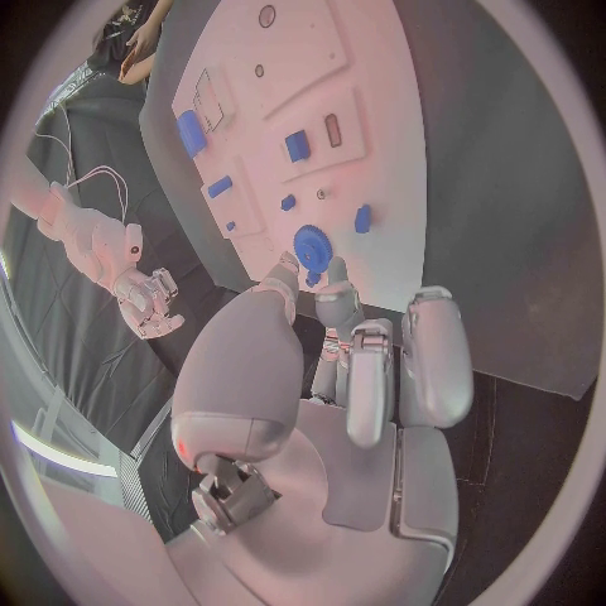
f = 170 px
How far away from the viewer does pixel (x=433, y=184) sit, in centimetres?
That's 11.1 centimetres.
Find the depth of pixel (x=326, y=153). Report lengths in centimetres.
14.0 centimetres, roughly.
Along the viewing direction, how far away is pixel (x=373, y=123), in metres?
Maybe 0.106 metres.
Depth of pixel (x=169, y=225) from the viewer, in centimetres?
The camera is 79.2 centimetres from pixel (x=169, y=225).
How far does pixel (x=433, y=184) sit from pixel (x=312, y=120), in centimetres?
I'd say 11.9 centimetres.
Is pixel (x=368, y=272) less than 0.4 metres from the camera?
Yep.
